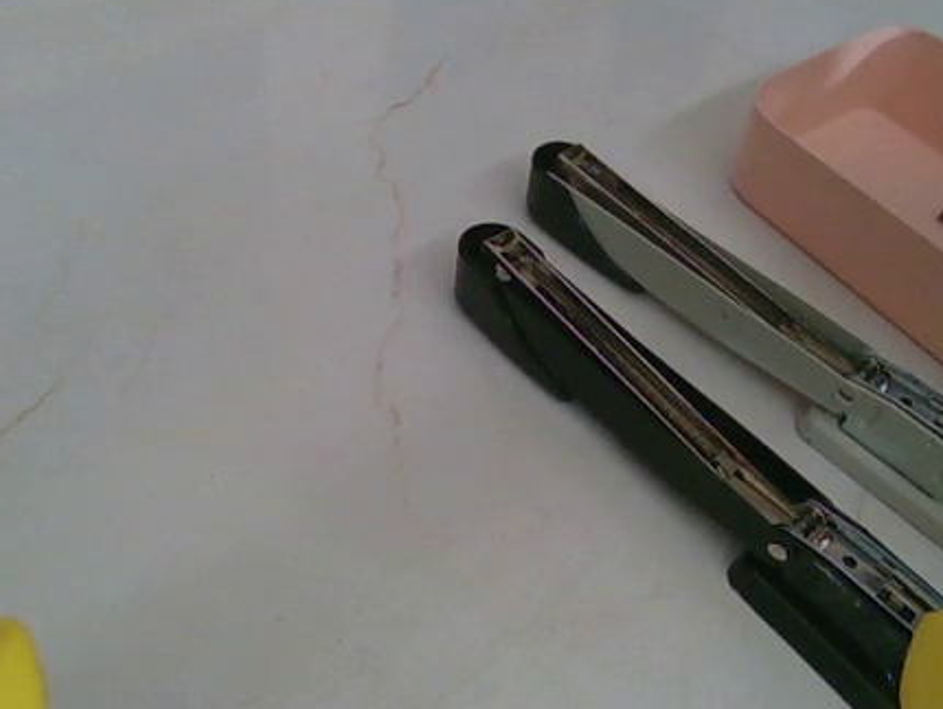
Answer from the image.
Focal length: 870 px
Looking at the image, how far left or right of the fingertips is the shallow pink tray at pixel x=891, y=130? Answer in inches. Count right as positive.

+8.1

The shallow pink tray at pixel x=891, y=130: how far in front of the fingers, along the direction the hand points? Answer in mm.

349

